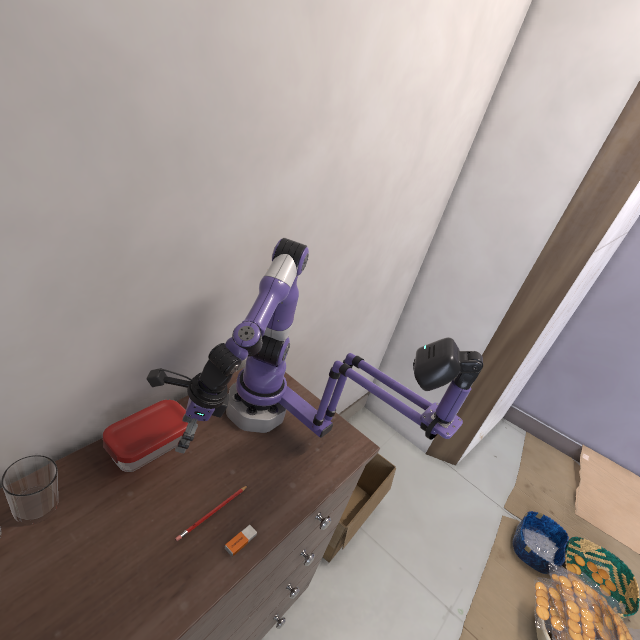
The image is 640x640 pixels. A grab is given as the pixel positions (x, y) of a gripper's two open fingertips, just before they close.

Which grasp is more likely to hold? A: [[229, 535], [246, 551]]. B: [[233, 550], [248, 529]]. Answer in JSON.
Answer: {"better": "A", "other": "too_narrow"}

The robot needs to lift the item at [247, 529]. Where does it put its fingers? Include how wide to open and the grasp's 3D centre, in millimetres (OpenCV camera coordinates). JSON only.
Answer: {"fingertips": [[232, 530], [250, 549]], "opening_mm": 49, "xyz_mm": [-149, 415, 842]}

